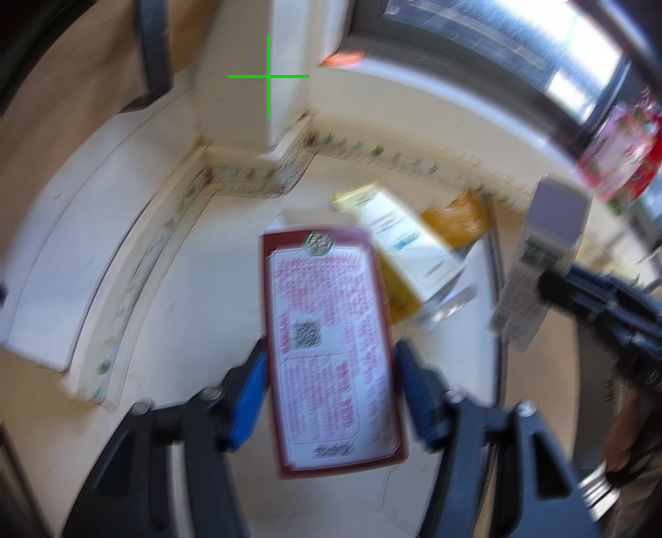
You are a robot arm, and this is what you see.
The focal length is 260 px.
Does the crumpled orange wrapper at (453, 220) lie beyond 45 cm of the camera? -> No
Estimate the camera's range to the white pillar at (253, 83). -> The camera is 16.4 cm from the white pillar at (253, 83).
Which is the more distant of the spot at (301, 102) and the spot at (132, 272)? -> The spot at (301, 102) lies farther out.
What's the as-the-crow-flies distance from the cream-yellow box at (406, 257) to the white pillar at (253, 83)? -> Close to 19.7 cm.
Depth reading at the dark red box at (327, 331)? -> Its depth is about 10.9 cm.
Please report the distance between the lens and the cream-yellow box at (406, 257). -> Roughly 18.5 cm.
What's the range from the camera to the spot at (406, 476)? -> Approximately 14.7 cm.
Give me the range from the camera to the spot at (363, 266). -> Around 12.3 cm.
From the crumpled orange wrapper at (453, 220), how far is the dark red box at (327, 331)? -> Close to 17.1 cm.
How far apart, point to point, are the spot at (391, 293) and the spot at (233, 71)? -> Around 23.6 cm, point to point.
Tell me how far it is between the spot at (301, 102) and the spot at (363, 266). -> Around 25.0 cm.
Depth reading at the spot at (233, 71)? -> 15.3 cm, roughly.
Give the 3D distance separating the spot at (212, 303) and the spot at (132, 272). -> Just about 8.2 cm.
